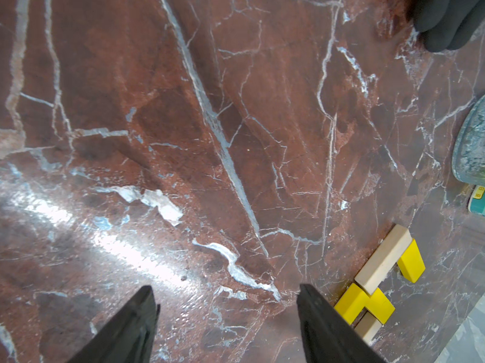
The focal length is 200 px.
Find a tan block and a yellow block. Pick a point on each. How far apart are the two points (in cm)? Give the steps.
Tan block: pixel (374, 271), depth ≈ 25.5 cm
Yellow block: pixel (350, 305), depth ≈ 25.5 cm
Difference in the image plane ≈ 5.0 cm
Depth difference = 25.5 - 25.5 = 0.0 cm
Straight-line distance = √(difference in the image plane² + depth difference²) = √(5.0² + 0.0²) = 5.0 cm
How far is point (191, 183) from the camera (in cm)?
14.1
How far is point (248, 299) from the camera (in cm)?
19.6
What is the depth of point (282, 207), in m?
0.181
